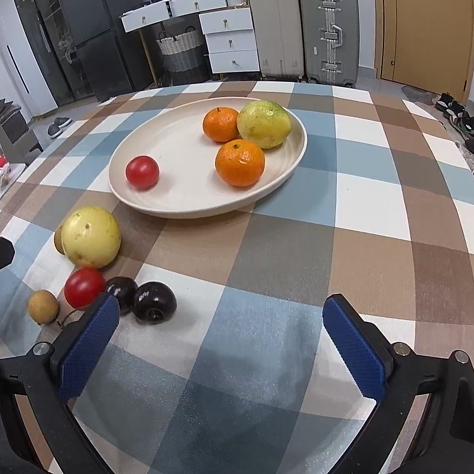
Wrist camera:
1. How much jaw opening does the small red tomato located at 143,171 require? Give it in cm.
3.4
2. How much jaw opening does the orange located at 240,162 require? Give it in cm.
4.3
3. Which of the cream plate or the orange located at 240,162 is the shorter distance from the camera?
orange
